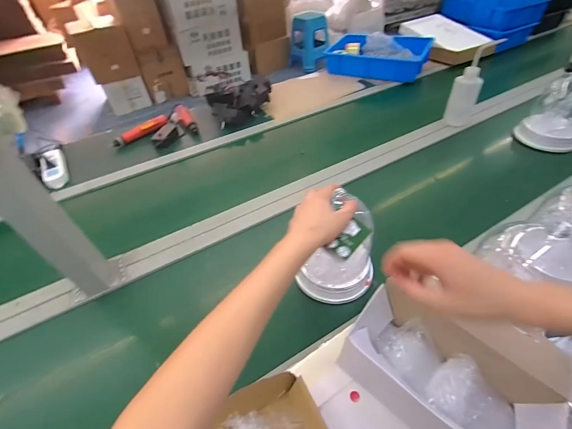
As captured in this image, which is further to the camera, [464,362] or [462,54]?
[462,54]

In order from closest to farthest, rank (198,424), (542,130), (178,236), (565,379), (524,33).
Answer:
(198,424)
(565,379)
(178,236)
(542,130)
(524,33)

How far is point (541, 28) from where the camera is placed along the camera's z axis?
147.6cm

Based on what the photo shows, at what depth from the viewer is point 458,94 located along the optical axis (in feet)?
2.823

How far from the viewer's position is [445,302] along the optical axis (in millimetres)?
314

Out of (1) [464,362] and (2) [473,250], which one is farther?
(2) [473,250]

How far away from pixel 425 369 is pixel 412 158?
0.910 metres

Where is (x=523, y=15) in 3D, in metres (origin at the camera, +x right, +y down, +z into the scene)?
(1.018, -0.855, 1.228)

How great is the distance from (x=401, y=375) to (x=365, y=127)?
913mm

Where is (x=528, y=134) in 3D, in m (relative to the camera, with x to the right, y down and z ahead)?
(0.715, -0.238, 0.844)

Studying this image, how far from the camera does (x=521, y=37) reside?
130.7 cm

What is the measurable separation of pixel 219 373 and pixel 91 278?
0.445m

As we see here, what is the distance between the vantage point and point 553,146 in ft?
2.615

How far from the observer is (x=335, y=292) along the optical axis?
20.71 inches

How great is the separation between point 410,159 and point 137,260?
1.019 m

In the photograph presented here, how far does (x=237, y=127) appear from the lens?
995 millimetres

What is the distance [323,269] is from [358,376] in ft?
0.588

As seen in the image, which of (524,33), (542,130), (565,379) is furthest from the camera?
(524,33)

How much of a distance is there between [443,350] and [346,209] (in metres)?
0.247

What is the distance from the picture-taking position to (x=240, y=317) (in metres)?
0.258

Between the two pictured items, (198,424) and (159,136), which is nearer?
(198,424)

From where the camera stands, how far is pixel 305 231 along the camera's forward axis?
35.3 cm

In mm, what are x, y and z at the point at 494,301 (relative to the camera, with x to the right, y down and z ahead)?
(203, 84, 278)
